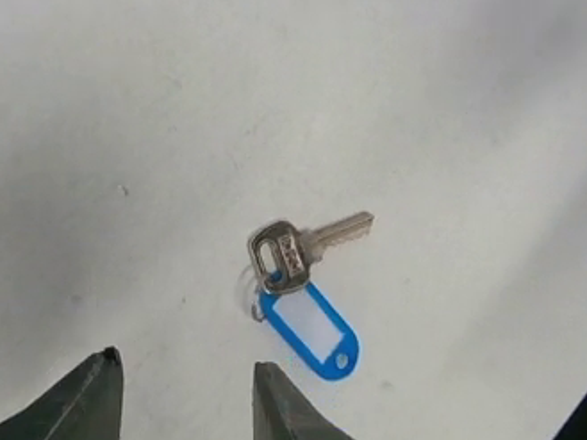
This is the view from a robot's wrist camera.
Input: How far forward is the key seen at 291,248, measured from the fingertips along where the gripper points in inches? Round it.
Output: 4
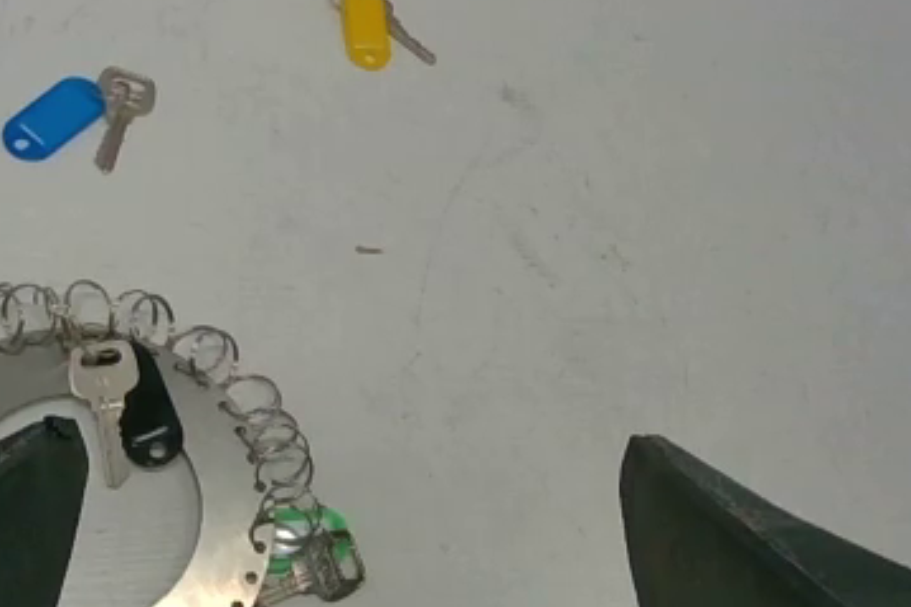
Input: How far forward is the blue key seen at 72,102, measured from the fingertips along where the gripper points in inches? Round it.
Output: 10
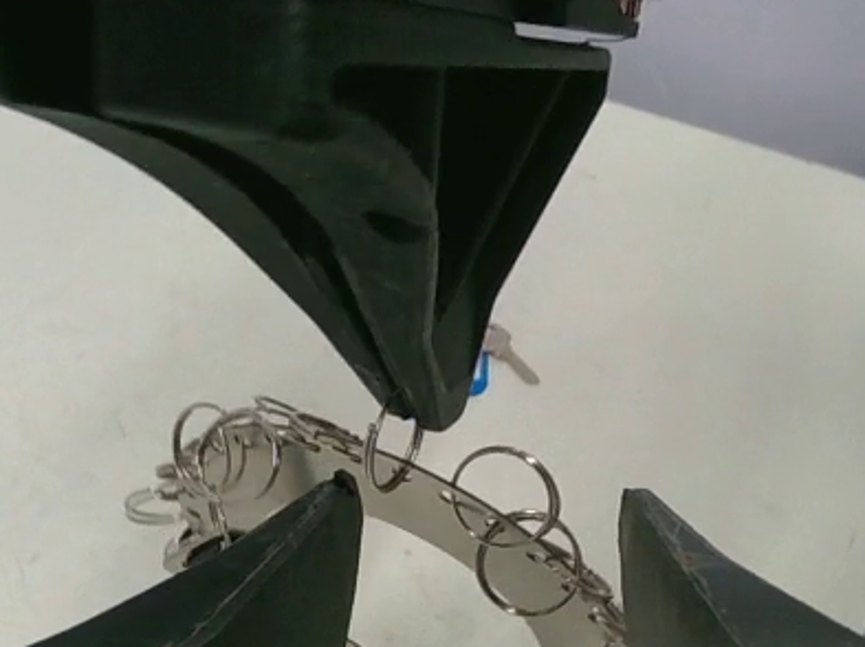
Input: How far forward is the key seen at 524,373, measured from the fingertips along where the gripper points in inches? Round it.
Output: 10
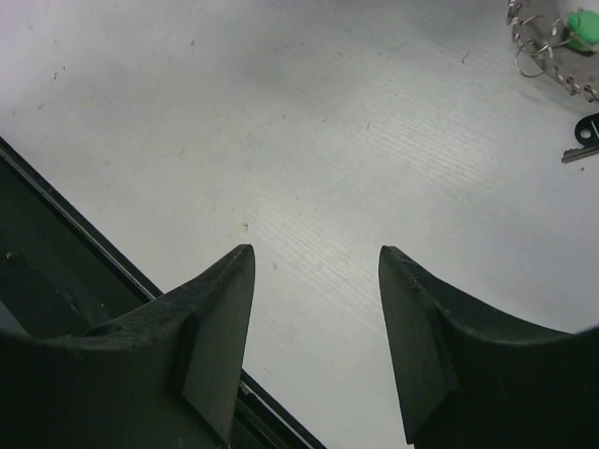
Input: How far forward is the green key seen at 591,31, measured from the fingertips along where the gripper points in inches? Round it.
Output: 7
